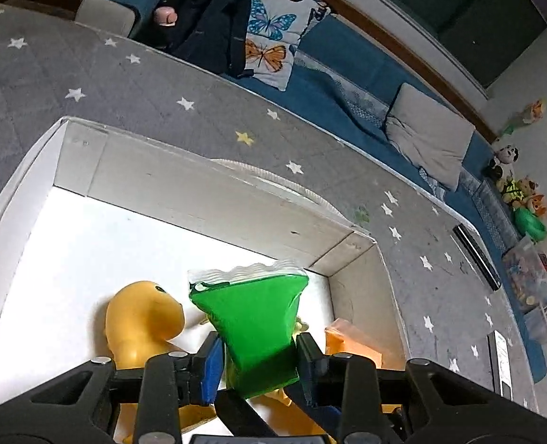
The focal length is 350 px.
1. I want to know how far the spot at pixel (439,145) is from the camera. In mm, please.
approx. 1903 millimetres
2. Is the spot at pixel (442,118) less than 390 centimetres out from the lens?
yes
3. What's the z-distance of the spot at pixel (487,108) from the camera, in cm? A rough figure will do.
approx. 249 centimetres
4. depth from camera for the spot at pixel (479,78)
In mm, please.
approx. 2493 millimetres
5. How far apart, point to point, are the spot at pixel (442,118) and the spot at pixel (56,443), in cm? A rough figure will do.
approx. 219 centimetres
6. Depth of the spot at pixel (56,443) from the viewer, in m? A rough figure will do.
approx. 0.05 metres
